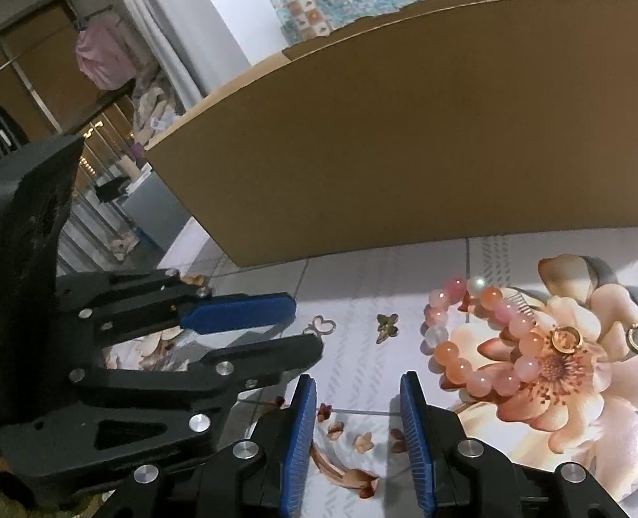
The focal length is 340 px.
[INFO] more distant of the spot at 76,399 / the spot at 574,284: The spot at 574,284.
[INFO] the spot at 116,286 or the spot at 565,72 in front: The spot at 565,72.
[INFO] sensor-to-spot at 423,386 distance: 125 mm.
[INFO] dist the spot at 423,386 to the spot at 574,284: 81 mm.
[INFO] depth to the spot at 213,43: 1542 mm.
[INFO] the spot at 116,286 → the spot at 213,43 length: 1906 mm.
